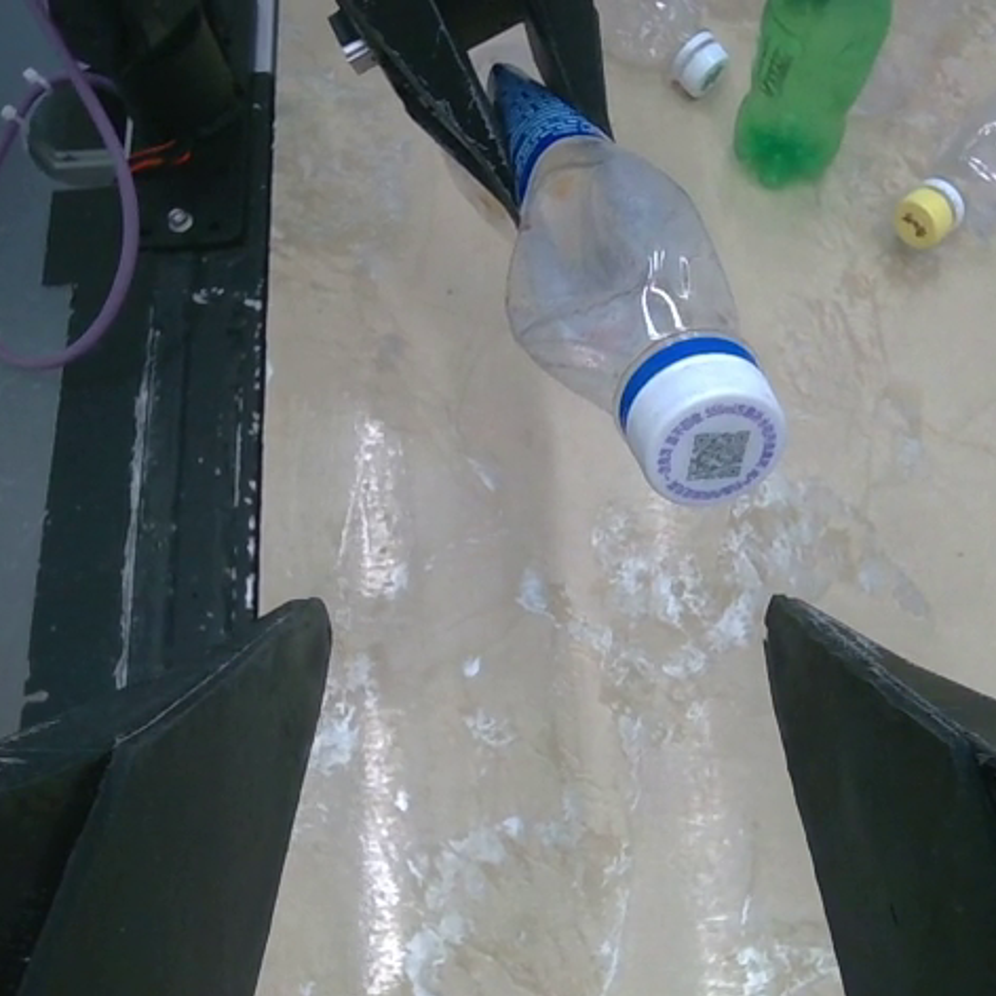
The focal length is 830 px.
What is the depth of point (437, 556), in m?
0.426
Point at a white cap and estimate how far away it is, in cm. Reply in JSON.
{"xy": [697, 68], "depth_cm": 48.6}
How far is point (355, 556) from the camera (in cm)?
42.7
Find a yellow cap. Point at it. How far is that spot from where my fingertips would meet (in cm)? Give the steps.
Where the fingertips would meet: at (544, 619), depth ≈ 14.9 cm
Yellow cap: at (923, 222), depth ≈ 43.6 cm
Ahead = object depth - fingertip depth = 43.6 - 14.9 = 28.7 cm
Right of the fingertips ≈ 19.8 cm
Down from the fingertips ≈ -17.5 cm
Straight-line distance = √(ahead² + right² + down²) = √(28.7² + 19.8² + (-17.5)²) = 39.0 cm
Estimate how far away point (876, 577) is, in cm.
41.7
